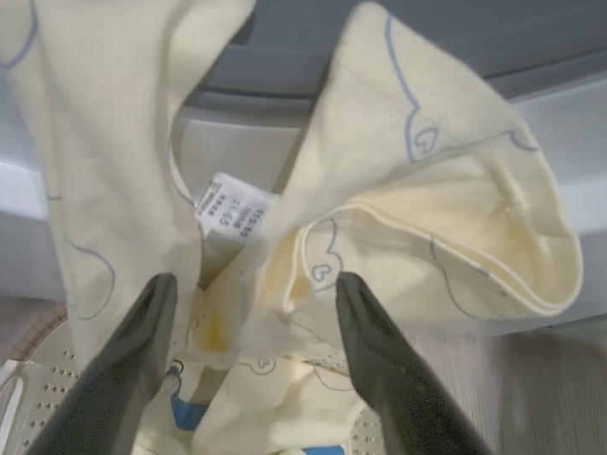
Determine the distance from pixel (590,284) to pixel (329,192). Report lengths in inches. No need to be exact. 9
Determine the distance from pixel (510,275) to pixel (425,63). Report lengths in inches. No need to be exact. 4
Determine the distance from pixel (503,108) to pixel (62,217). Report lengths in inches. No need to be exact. 6
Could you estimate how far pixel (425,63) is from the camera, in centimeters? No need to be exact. 11
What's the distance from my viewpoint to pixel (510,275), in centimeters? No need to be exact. 16
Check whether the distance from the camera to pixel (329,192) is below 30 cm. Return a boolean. true
